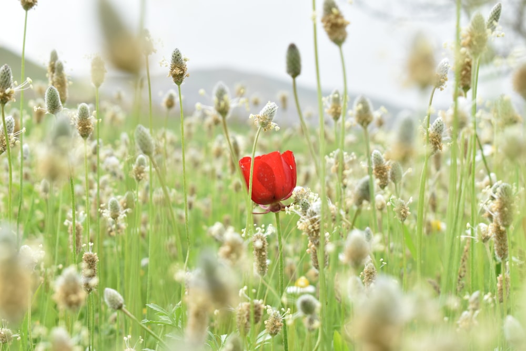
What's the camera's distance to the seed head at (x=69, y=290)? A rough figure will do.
about 35 centimetres
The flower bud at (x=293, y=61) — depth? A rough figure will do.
about 45 centimetres
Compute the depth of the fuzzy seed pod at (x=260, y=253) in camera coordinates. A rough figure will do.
about 45 centimetres
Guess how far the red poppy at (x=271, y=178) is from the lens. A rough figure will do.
about 51 centimetres
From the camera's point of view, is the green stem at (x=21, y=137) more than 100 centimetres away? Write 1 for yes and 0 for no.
0
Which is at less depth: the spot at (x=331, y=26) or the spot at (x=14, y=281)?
the spot at (x=14, y=281)
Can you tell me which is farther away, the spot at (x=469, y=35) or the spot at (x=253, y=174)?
the spot at (x=253, y=174)
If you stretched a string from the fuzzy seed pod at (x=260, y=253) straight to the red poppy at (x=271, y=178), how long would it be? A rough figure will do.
about 7 centimetres
